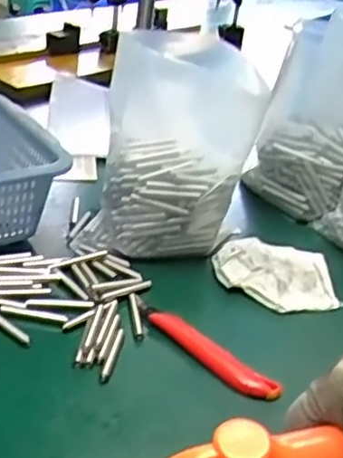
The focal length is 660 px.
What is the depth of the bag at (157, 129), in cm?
62.6
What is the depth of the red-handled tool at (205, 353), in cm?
52.5
